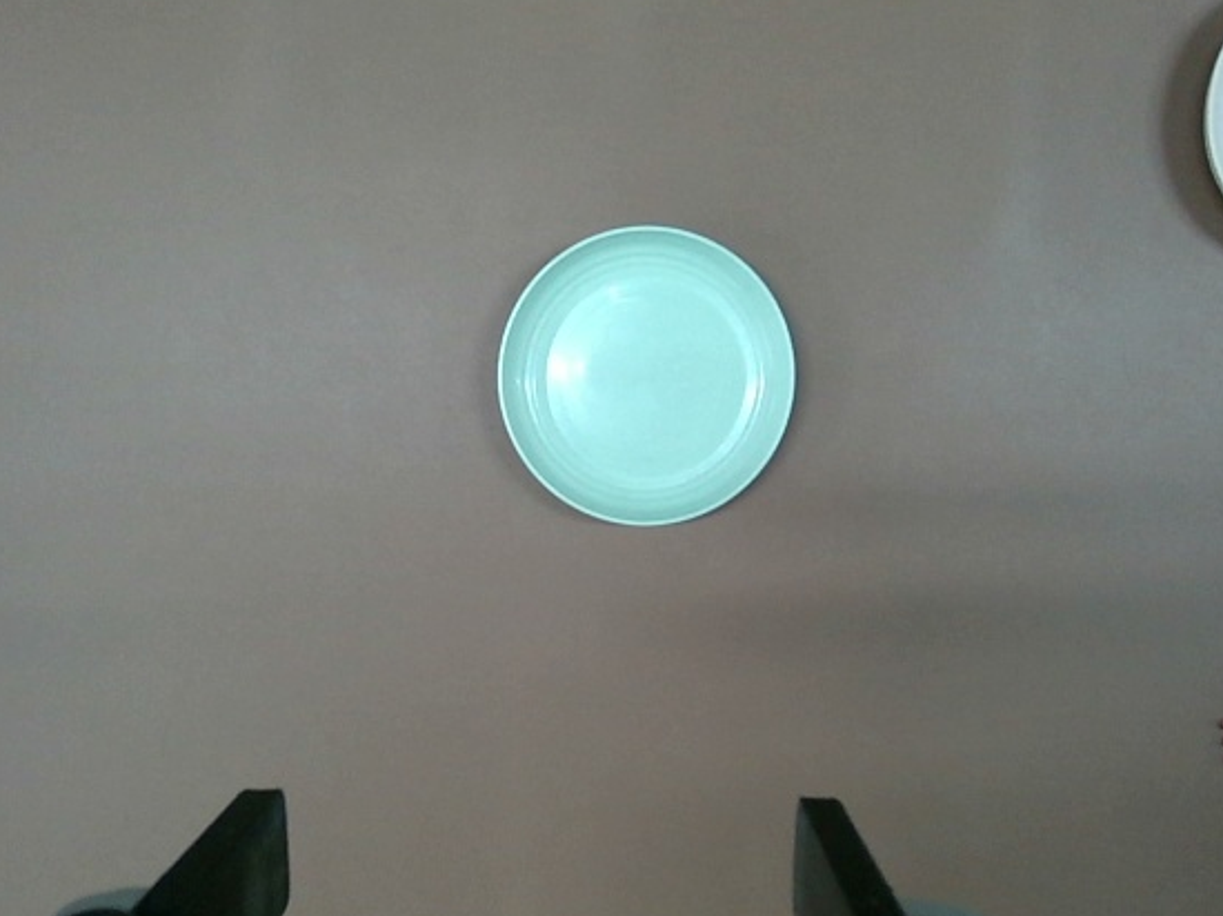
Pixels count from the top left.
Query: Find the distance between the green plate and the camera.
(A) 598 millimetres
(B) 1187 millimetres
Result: (A)
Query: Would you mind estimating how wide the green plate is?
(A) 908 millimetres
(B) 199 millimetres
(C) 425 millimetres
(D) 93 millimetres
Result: (B)
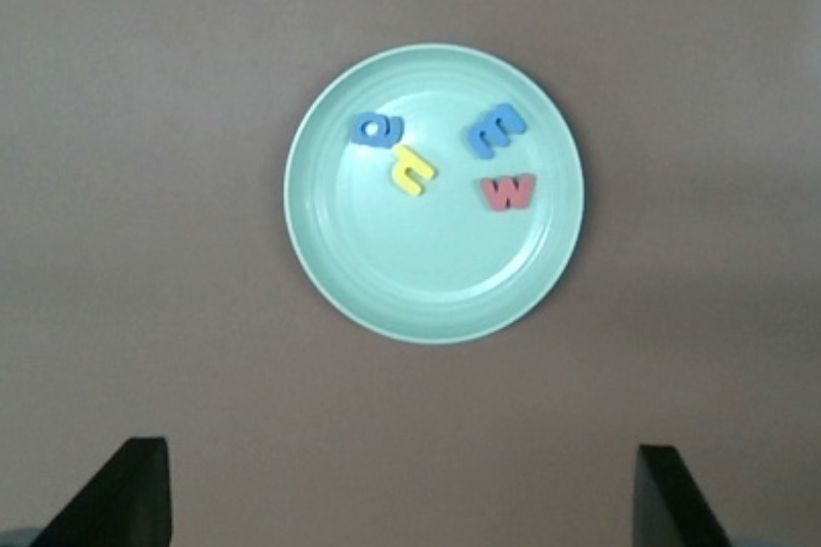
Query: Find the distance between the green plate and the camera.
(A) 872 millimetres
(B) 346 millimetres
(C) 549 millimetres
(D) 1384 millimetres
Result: (C)
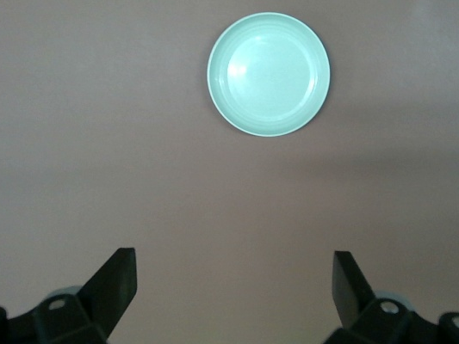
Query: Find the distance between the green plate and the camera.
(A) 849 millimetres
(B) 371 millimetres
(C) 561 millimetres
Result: (C)
